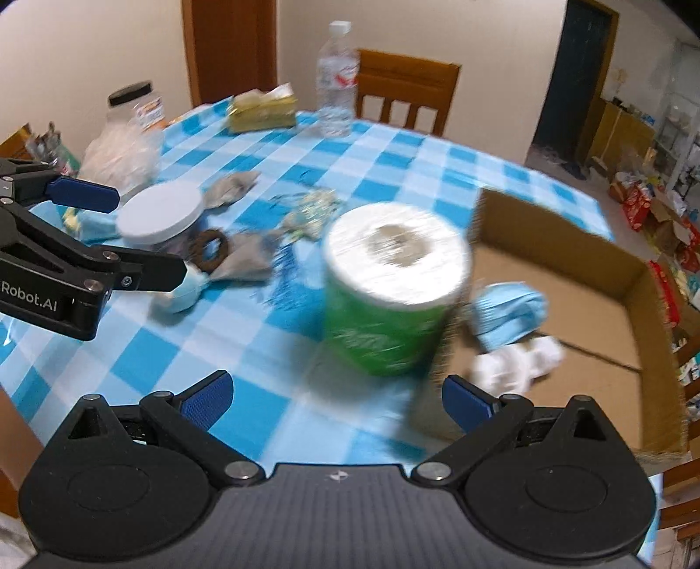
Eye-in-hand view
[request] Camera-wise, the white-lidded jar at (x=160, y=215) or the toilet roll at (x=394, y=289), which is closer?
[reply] The toilet roll
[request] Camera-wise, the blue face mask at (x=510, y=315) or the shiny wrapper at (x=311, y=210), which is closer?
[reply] The blue face mask
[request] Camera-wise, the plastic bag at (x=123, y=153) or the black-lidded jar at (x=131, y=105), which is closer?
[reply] The plastic bag
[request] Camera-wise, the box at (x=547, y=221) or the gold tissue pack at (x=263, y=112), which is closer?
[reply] The box
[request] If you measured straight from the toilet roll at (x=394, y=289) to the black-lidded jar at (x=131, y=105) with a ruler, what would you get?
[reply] Roughly 58.1 cm
